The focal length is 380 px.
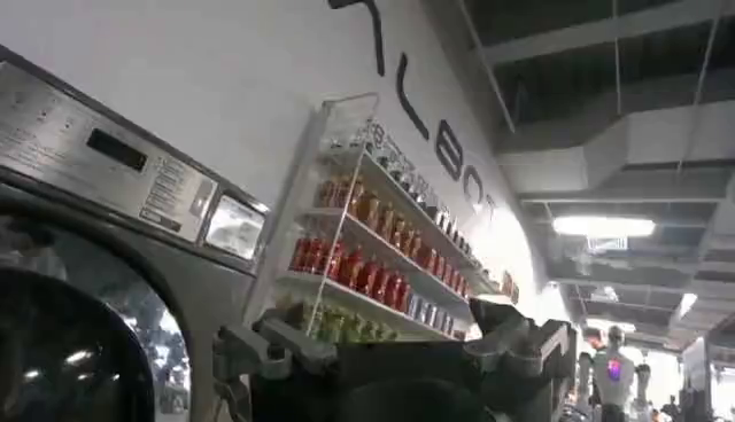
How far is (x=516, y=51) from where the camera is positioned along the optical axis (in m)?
3.490

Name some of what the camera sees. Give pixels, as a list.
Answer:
- ceiling light (603, 226)

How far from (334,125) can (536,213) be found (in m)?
4.803

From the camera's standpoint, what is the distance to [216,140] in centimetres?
158.9

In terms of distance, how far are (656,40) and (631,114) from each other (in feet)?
2.252

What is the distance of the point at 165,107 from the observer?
4.635 ft

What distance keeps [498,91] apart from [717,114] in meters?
1.962

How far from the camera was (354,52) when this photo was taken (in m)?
2.335

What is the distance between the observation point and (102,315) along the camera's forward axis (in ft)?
1.664

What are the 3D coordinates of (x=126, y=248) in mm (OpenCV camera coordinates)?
(-342, 42, 526)

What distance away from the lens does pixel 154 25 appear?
1.372 meters

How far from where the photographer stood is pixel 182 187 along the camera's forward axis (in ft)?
1.923

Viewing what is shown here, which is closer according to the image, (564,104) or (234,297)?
(234,297)

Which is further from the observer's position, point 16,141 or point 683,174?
point 683,174

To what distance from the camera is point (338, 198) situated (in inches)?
72.60

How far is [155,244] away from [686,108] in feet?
14.786

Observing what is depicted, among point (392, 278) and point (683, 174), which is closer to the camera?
point (392, 278)

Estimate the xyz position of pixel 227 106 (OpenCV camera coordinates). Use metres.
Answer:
(-0.618, -0.482, 1.625)
